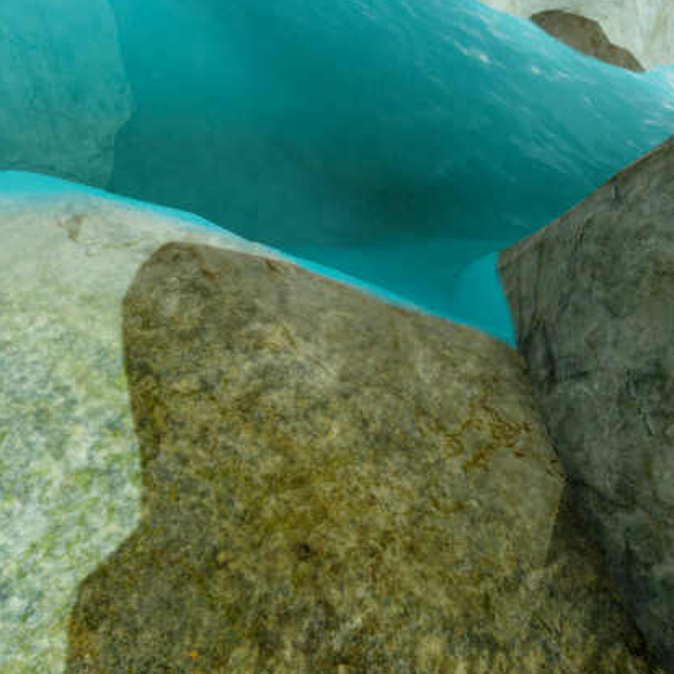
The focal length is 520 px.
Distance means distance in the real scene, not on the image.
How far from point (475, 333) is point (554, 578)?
3185 mm

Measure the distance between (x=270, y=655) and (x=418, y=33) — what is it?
16.9m

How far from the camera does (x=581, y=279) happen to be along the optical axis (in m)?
6.53

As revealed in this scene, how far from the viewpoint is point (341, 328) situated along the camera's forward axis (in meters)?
6.53

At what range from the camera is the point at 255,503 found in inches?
198

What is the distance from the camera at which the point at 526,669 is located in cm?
508

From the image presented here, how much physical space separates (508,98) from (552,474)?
46.8 ft

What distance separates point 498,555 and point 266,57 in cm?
1449

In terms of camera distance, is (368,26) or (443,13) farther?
(443,13)

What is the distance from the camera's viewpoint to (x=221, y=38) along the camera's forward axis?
14367 mm

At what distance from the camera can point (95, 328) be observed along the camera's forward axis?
17.8ft

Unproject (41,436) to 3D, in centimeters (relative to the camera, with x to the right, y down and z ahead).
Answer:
(-261, 86, 471)

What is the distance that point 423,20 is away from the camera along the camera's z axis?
15757 mm

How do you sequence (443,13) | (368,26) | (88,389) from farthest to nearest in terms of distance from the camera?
(443,13)
(368,26)
(88,389)

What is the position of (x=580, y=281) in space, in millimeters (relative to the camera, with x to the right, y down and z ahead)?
(3066, -726, 6552)

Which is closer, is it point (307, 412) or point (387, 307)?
point (307, 412)

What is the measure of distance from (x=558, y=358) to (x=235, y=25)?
13310 mm

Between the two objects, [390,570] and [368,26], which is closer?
[390,570]

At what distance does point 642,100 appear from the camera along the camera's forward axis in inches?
720

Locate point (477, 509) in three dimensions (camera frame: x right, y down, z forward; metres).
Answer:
(1.50, 1.82, 5.79)

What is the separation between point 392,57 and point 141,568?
51.5ft

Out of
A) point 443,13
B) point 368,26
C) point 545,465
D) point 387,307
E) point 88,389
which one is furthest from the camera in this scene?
point 443,13

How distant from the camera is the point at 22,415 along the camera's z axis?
4.74 metres
